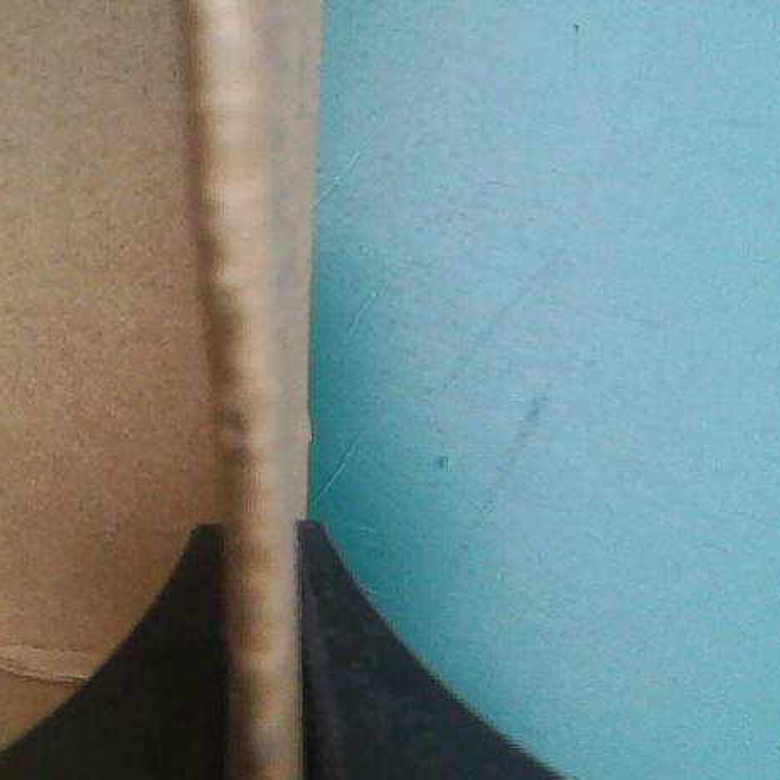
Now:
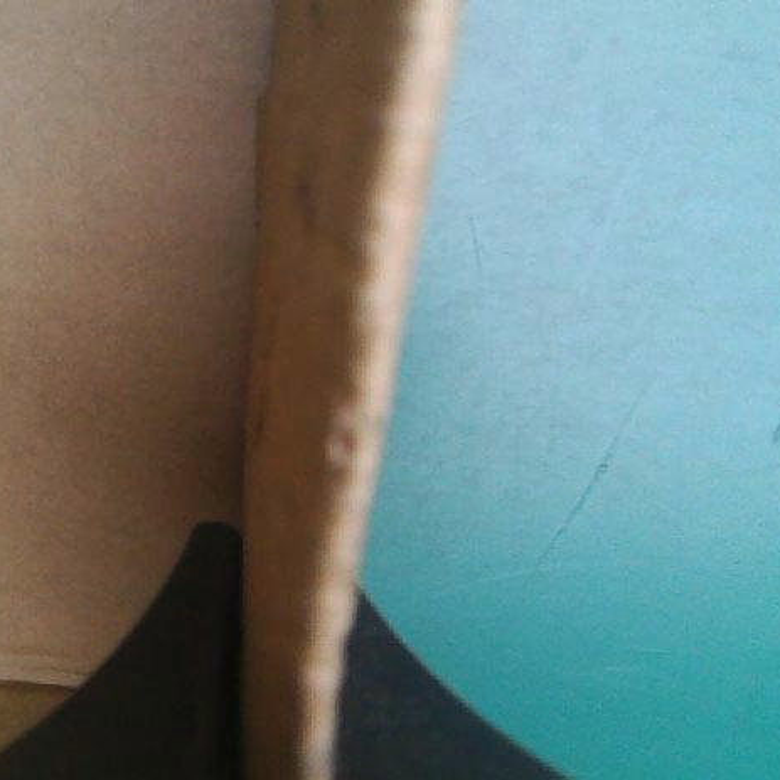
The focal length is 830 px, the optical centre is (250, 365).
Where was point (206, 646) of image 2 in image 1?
on the gripper
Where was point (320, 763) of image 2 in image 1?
on the gripper
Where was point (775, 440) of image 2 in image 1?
[428, 458]
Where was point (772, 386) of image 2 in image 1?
[426, 426]
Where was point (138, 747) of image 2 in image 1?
on the gripper
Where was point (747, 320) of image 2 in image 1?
[412, 386]
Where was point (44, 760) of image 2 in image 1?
on the gripper
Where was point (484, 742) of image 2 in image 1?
on the gripper
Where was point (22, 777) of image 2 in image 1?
on the gripper
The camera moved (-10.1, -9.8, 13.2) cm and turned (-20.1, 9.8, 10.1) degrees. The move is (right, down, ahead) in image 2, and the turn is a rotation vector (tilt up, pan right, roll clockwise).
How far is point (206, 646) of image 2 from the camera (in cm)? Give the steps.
Same point in image 1: it moves with the camera, so can't triangulate
Depth by eye ~ 8.5 cm
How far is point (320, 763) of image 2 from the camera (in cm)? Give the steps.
Same point in image 1: it moves with the camera, so can't triangulate
Depth by eye ~ 6.6 cm
